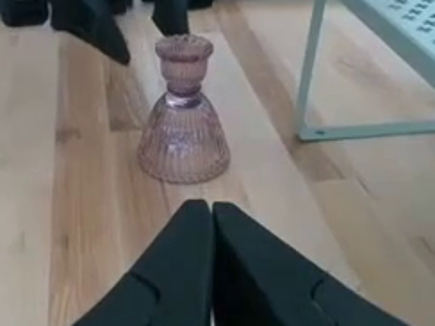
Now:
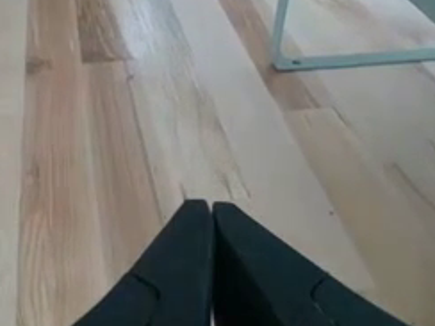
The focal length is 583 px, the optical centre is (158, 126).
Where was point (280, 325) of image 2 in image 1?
on the gripper
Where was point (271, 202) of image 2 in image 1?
hidden
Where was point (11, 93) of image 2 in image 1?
[42, 161]
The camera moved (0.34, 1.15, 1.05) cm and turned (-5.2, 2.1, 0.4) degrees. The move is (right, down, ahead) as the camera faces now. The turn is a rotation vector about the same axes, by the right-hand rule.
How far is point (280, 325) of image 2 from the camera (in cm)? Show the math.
Same point in image 1: it moves with the camera, so can't triangulate
Depth by eye ≈ 6.4 cm
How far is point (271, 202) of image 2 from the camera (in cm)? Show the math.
Same point in image 1: hidden, so can't triangulate
Depth by eye ≈ 33.0 cm
